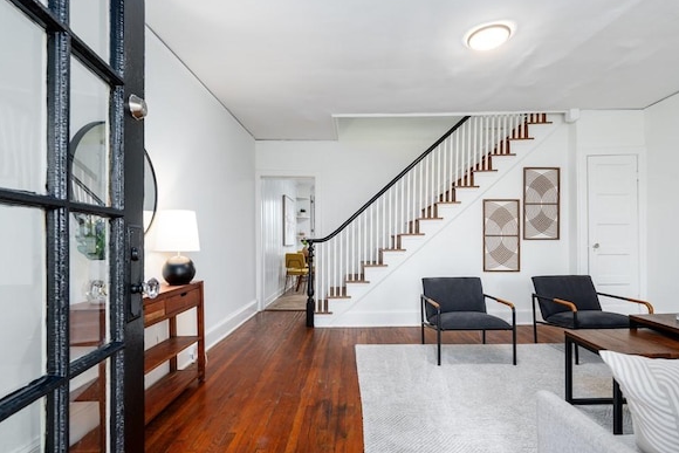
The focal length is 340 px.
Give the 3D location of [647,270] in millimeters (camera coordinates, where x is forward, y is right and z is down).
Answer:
(4248, 3988, 577)

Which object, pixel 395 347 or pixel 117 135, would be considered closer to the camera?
pixel 117 135

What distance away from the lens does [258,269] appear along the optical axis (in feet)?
17.7

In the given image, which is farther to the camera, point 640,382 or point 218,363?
point 218,363

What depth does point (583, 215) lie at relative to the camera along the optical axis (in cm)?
437

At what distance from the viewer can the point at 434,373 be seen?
2.86 meters

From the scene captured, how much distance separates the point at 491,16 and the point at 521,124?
269 cm

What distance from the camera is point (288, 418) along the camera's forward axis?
2.20 meters

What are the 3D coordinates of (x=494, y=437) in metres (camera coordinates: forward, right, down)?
(1.93, 0.91, 1.23)

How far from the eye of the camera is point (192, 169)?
3.26m

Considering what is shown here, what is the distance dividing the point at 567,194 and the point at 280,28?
13.8 ft

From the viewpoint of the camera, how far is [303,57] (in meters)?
3.02

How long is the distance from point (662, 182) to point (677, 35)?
80.7 inches

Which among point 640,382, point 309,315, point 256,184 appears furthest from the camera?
point 256,184

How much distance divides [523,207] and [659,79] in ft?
6.19

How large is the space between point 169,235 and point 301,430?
5.30 ft

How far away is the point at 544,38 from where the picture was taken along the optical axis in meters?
2.71

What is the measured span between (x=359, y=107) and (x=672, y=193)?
3843mm

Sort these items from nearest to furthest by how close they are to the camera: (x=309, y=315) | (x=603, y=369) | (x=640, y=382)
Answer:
(x=640, y=382) → (x=603, y=369) → (x=309, y=315)

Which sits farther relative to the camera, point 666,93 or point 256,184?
point 256,184

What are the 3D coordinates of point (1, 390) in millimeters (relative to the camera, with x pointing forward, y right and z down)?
(614, -600, 292)

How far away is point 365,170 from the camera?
5589 millimetres

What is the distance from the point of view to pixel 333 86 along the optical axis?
11.8 feet
